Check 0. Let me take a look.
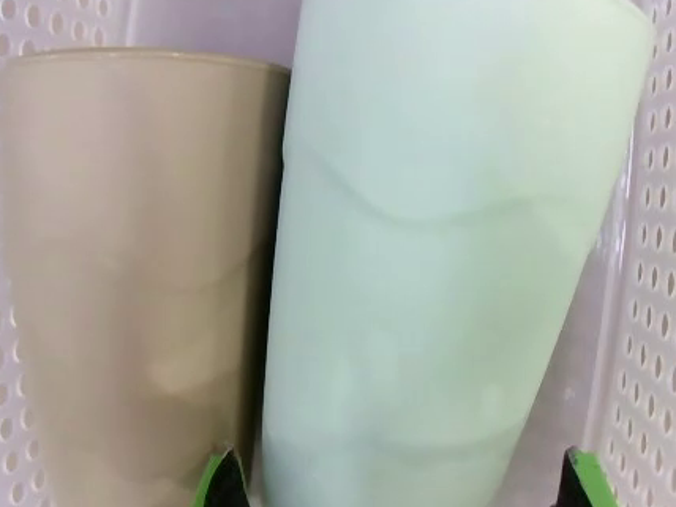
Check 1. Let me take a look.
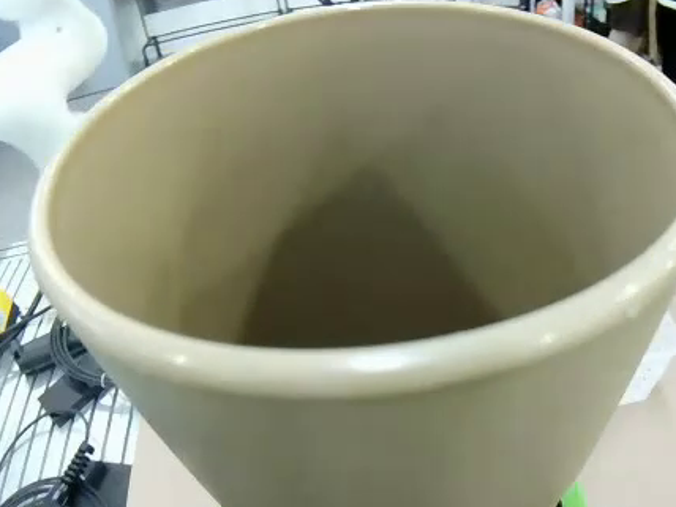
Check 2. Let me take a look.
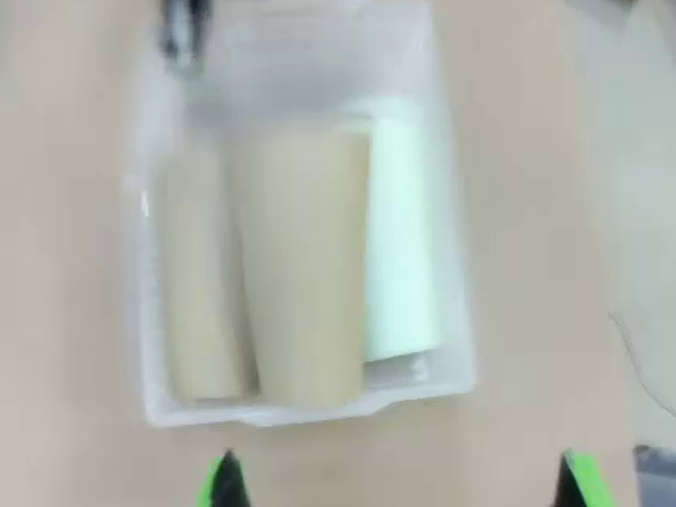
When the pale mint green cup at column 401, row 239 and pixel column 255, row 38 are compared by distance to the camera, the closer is the pale mint green cup at column 401, row 239.
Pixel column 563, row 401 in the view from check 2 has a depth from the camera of 42 cm.
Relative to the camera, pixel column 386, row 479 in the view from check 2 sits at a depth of 39 cm.
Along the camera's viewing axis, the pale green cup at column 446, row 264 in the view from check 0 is 11 cm out.
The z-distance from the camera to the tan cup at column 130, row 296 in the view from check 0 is 12 cm.
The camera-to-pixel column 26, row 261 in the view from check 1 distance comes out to 93 cm.
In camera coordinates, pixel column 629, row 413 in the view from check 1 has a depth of 39 cm.
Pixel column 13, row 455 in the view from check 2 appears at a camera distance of 38 cm.
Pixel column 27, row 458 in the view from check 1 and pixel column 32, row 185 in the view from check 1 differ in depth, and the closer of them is pixel column 27, row 458 in the view from check 1.
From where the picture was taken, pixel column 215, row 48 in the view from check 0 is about 20 cm away.
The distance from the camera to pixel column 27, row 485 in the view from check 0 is 17 cm.
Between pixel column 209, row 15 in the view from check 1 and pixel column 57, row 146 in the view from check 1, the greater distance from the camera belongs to pixel column 209, row 15 in the view from check 1.
